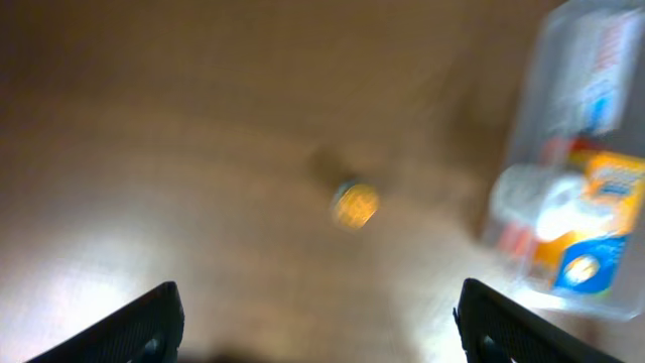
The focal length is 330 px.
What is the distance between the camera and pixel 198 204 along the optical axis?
399 mm

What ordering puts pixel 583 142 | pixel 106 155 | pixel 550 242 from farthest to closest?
pixel 106 155 > pixel 583 142 > pixel 550 242

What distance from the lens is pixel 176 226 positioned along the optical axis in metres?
0.403

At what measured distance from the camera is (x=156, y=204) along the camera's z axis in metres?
0.399

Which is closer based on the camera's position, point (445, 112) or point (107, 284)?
point (445, 112)

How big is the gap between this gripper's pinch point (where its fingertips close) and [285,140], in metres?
0.308

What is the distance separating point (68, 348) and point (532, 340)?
89mm

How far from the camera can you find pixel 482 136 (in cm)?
38.9

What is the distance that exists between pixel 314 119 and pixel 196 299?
0.274 meters

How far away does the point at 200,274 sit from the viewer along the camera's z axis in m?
0.413

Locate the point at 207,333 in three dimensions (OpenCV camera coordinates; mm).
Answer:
(-152, 197, 425)

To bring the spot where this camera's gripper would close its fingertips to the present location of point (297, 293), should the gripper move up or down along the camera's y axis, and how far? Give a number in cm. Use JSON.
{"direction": "down", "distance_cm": 10.9}

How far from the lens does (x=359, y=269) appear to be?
0.413 metres

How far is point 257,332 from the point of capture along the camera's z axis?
0.425 metres

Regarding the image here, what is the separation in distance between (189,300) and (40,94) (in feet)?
0.996

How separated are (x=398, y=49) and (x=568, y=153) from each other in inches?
8.37

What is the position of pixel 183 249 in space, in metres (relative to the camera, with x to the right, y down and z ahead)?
(-0.175, 0.084, 0.408)

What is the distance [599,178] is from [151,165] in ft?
1.570

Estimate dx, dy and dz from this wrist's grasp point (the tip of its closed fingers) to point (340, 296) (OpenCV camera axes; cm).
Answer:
(2.2, 11.3, 32.3)

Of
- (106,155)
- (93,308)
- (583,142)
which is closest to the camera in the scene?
(583,142)

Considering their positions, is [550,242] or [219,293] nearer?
[550,242]

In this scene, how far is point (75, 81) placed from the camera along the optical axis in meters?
0.377

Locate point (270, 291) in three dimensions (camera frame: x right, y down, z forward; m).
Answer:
(-0.068, 0.140, 0.416)

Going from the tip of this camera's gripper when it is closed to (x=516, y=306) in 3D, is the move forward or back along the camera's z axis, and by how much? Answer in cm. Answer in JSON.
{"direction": "back", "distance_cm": 1.9}

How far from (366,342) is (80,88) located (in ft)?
1.542

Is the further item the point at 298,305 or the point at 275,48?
the point at 298,305

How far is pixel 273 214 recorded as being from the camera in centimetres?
40.2
